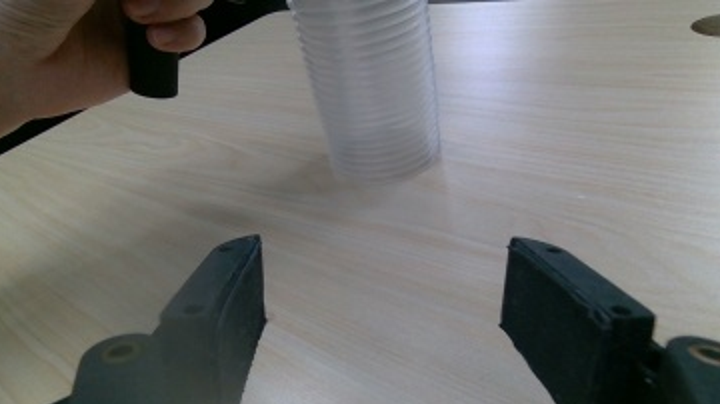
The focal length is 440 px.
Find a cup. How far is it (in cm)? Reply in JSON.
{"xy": [365, 37], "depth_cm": 20.4}
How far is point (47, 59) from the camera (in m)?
0.195
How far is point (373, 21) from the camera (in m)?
0.200
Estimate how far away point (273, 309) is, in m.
0.200
